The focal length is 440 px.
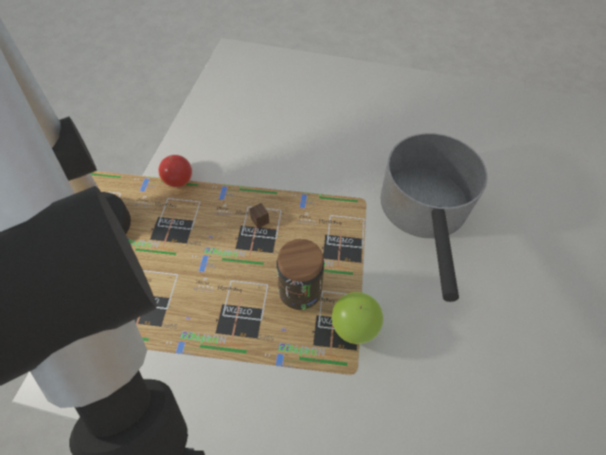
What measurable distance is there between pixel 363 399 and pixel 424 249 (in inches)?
11.11

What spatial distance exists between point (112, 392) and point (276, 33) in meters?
2.490

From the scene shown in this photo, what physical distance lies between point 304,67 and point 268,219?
45.0 centimetres

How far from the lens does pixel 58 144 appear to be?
1.996 ft

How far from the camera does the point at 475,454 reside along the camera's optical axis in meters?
0.604

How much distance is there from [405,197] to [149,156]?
4.968ft

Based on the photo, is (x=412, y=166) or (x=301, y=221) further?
(x=412, y=166)

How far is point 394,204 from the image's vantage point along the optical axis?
77.0cm

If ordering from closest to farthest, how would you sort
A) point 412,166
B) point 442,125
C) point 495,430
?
point 495,430 < point 412,166 < point 442,125

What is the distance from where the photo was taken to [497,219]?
2.683 feet

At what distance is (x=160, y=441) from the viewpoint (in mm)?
298

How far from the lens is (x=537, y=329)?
70.2cm

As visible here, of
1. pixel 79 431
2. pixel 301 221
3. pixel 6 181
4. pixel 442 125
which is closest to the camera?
pixel 6 181

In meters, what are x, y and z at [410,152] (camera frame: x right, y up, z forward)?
(0.203, 0.142, 0.835)

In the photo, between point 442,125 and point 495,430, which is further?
point 442,125

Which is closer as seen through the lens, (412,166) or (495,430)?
(495,430)

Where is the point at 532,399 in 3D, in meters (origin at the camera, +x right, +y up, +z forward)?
(0.334, -0.250, 0.644)

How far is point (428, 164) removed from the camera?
0.867 metres

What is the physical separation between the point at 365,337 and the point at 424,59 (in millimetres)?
2085

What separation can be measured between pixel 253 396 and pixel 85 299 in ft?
1.501

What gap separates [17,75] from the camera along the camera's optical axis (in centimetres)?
53.8

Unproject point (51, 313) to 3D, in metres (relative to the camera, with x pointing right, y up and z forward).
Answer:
(-0.131, -0.045, 0.231)

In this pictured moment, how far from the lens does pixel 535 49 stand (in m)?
2.408
